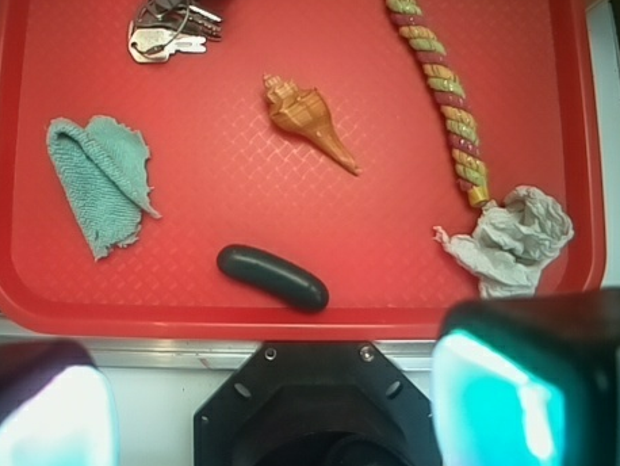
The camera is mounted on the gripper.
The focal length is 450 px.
### i need the depth for the point at 194,100
Give it in millimeters.
294

### distance from camera to the point at 391,346? Give it in millimeters.
290

### Depth to the point at 293,33, please. Give it in millimeters.
302

